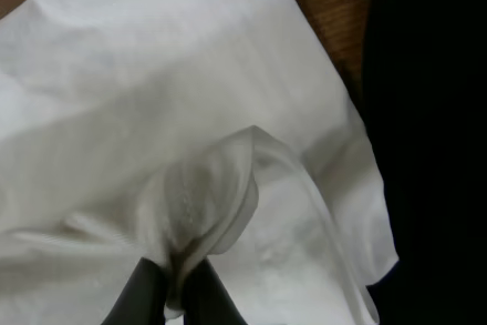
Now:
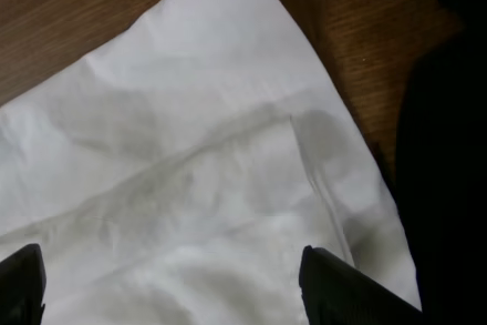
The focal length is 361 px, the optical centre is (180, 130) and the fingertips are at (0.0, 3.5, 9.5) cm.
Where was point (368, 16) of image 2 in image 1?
out of view
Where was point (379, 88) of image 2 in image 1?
[343, 1]
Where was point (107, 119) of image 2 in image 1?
[61, 61]
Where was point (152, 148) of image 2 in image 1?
[109, 85]
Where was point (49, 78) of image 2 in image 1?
out of view
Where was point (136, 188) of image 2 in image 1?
[95, 131]
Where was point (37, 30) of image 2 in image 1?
out of view
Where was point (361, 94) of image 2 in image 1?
[325, 10]
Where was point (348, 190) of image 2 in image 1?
[316, 111]
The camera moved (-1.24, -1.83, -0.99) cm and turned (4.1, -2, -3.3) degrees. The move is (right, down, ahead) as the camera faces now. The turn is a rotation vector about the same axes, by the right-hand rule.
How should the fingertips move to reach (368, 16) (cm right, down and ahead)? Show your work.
In image 1: out of view, so can't triangulate
Depth by eye ~ 14.5 cm
Right of the camera = (x - centre x) * depth / focal length = (368 - 180) * 14.5 / 361 = 7.6 cm
Down from the camera = (y - centre y) * depth / focal length = (16 - 130) * 14.5 / 361 = -4.6 cm
Offset = (right, down, depth) - fingertips = (7.6, -4.6, 14.5) - (0.0, 3.5, 9.5) = (7.6, -8.1, 5.0) cm
If I closed now, would that point be between the fingertips? no
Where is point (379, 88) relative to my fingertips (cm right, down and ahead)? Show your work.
In image 1: (343, 1)
Lens distortion: small
Without the rotation = (343, 1) rotated by (-4.1, 2, 3.3) degrees = (361, 37)
Shift in y = 37 - 88 = -51 px
Pixels from centre = 37 - 130 = -93 px
Depth = (focal length * move down - pixels from centre * move ahead) / shift = (361 * (-1.83) - (-93) * (-0.99)) / (-51) = (-660.63 - 92.07) / (-51) = -752.7 / (-51) = 14.8 cm
Right of the camera = (x - centre x) * depth / focal length = (379 - 180) * 14.8 / 361 = 8.2 cm
Down from the camera = (y - centre y) * depth / focal length = (88 - 130) * 14.8 / 361 = -1.7 cm
Offset = (right, down, depth) - fingertips = (8.2, -1.7, 14.8) - (0.0, 3.5, 9.5) = (8.2, -5.2, 5.3) cm
If I closed now, would that point be between the fingertips? no
